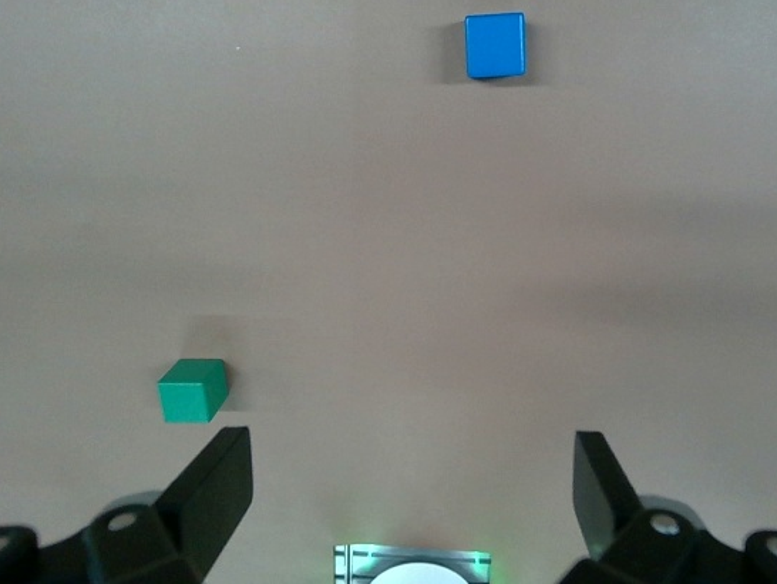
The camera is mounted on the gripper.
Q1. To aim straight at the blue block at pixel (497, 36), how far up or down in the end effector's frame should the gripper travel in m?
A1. 0.197 m up.

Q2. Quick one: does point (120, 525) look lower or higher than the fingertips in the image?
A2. Lower.

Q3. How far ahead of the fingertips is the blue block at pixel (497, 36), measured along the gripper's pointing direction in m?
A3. ~0.317 m.

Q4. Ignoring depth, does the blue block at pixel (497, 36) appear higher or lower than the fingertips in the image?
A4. Higher.

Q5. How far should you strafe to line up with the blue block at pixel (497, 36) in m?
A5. 0.049 m to the right.

